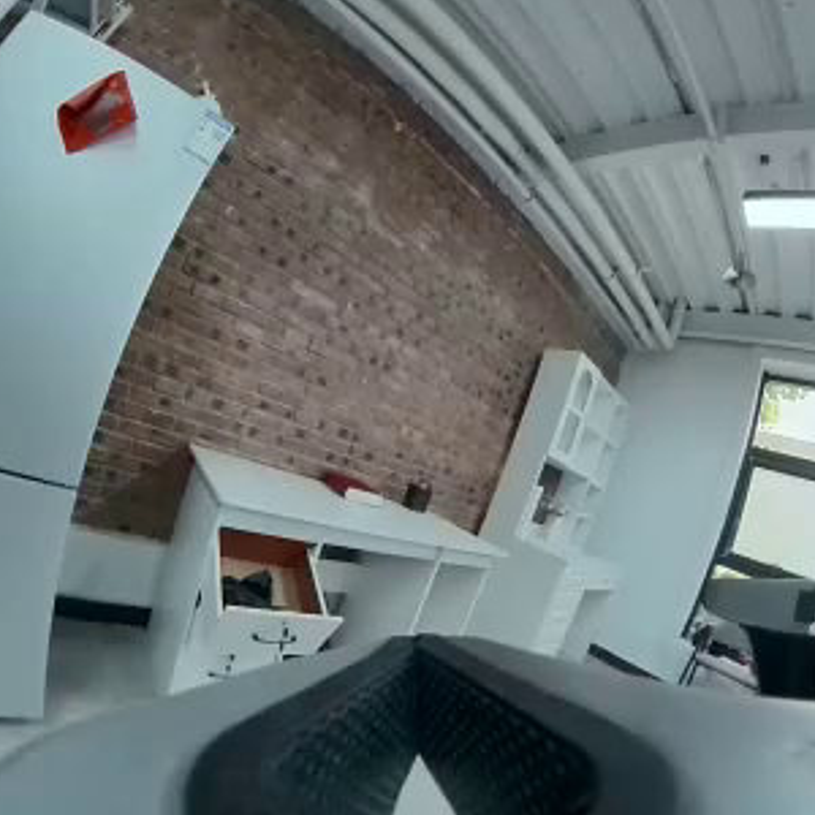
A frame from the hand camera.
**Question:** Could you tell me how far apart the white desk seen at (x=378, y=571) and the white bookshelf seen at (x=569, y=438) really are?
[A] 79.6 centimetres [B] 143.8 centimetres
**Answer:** B

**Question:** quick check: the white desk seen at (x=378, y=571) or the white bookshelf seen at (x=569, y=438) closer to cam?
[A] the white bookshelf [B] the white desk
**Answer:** B

